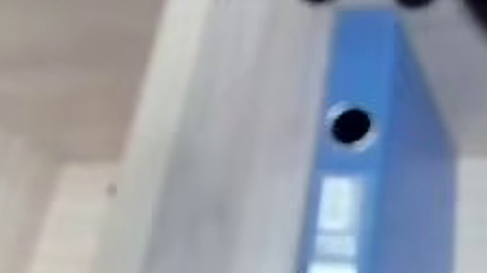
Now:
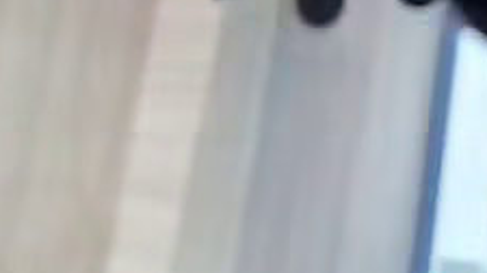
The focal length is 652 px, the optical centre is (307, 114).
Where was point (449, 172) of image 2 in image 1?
out of view
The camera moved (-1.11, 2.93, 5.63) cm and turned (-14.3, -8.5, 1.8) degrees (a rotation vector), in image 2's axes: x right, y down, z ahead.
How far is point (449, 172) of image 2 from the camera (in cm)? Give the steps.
In image 1: out of view, so can't triangulate
Estimated depth ≈ 24.8 cm
